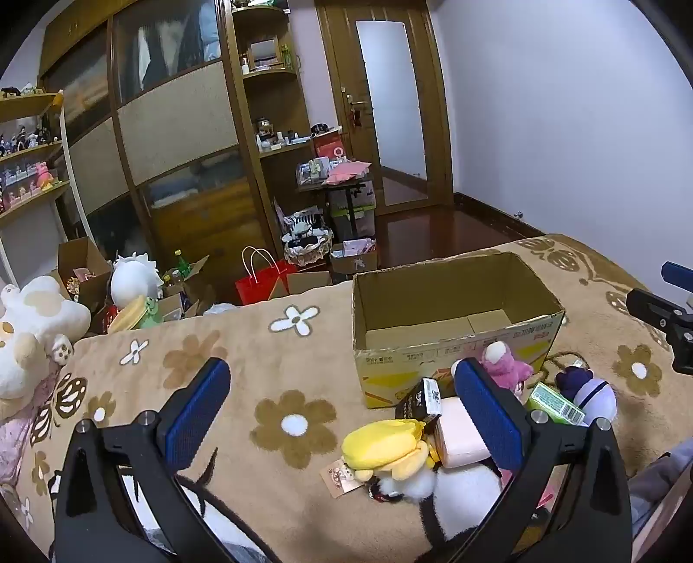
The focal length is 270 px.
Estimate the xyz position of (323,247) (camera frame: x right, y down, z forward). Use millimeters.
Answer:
(-100, -180, 1360)

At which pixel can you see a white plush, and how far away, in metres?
[132, 279], 0.764 metres

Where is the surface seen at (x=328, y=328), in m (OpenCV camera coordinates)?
(-0.025, 0.077, 0.449)

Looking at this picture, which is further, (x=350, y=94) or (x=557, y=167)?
(x=350, y=94)

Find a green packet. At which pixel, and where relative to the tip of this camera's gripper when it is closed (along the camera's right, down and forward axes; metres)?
(555, 405), offset (0.222, 0.093, 0.060)

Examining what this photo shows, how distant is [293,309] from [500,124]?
1.79 metres

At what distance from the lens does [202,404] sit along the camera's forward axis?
0.08 meters

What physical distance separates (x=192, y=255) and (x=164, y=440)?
1.58 meters

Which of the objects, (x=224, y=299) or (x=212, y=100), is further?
(x=224, y=299)

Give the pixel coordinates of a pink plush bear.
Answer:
(505, 366)

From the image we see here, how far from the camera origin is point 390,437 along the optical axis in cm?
19.3

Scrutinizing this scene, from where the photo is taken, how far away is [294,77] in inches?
45.53

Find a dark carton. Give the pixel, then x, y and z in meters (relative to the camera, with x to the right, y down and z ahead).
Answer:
(422, 401), at (0.080, 0.118, 0.240)

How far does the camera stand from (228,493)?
21.7 centimetres

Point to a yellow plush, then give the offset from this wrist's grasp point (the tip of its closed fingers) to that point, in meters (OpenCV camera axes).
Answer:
(383, 446), offset (0.033, 0.097, 0.055)

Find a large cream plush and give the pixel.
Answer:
[30,329]

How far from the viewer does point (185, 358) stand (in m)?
0.42

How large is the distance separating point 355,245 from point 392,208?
0.88m

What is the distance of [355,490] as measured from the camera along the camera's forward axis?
218mm

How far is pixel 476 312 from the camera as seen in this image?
0.39 metres

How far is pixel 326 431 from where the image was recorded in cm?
28.7

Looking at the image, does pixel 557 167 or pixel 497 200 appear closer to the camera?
pixel 557 167

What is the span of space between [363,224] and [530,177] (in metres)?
1.15
